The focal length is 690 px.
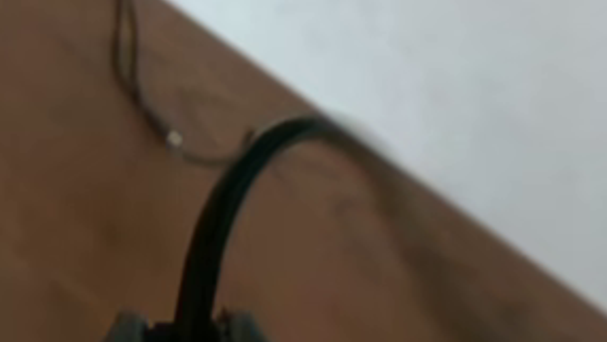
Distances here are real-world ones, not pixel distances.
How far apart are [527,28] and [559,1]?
4.0cm

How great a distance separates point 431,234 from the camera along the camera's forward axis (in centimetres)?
83.1

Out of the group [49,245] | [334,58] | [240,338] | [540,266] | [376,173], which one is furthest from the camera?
[540,266]

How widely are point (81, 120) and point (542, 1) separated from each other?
0.43m

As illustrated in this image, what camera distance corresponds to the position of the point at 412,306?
769 millimetres

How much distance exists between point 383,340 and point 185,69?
34.3 cm

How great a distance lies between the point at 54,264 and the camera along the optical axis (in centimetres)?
56.0

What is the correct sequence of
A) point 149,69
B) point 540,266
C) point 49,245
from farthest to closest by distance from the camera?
1. point 540,266
2. point 149,69
3. point 49,245

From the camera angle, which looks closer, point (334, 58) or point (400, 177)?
point (334, 58)

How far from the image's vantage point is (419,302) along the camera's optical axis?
77.8 cm

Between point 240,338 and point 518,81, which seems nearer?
point 240,338

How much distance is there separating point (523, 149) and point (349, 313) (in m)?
0.26

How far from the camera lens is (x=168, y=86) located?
0.70m

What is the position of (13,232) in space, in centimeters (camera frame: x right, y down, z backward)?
(-24.0, 5.3, -55.1)

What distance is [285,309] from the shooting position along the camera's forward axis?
67.5cm

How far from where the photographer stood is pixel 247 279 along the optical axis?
0.67 m

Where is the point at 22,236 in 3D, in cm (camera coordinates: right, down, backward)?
(-23.4, 5.6, -55.4)

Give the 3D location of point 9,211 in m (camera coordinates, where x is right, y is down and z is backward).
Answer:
(-0.247, 0.035, -0.555)

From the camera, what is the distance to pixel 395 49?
72.2 centimetres

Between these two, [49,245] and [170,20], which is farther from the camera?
[170,20]

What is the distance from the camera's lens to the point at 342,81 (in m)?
0.78

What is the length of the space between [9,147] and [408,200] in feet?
1.50

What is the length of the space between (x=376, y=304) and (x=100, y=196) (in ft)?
1.01
